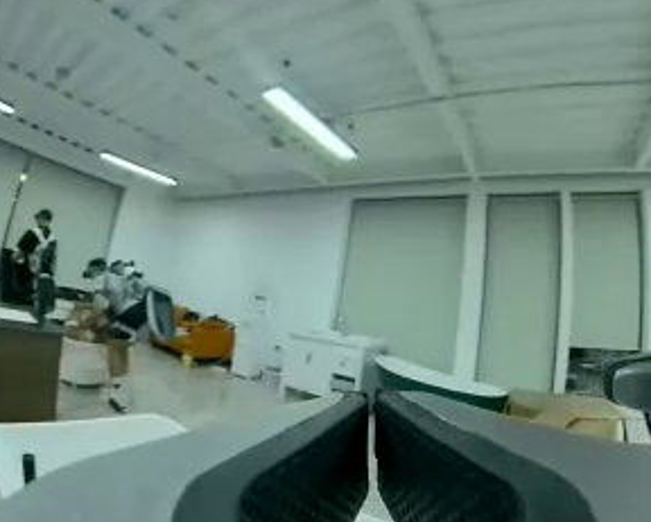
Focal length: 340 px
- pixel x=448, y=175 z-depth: 3.48 m
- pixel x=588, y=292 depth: 2.80 m
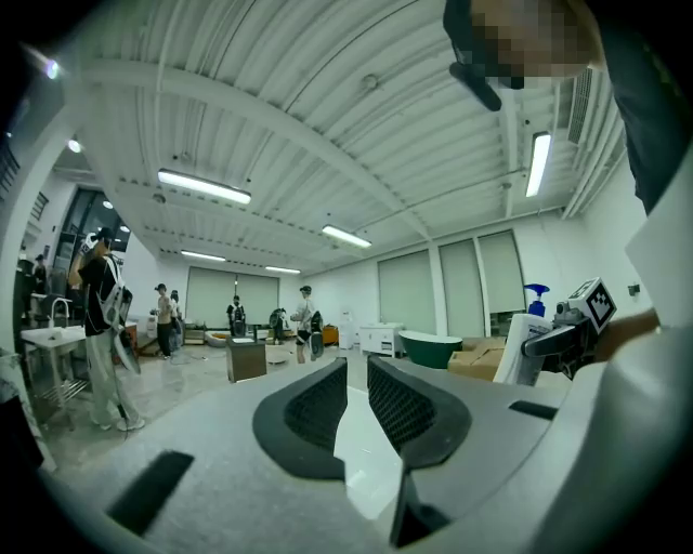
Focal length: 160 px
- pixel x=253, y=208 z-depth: 2.40 m
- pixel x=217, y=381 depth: 1.90 m
